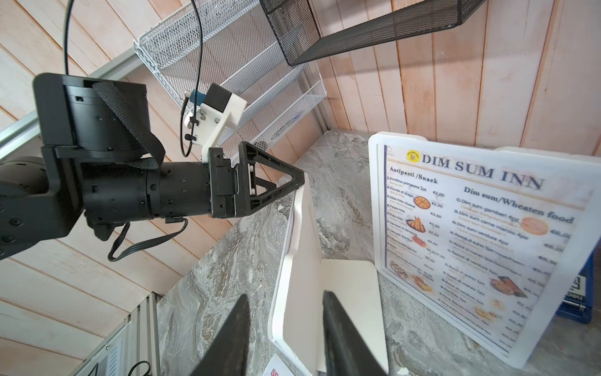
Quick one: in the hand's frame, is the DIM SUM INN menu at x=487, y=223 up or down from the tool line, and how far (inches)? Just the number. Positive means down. 0.8
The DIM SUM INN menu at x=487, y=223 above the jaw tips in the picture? yes
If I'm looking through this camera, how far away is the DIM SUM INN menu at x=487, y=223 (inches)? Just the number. 7.1
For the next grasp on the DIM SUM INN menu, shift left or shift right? right
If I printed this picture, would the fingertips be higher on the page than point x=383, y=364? yes
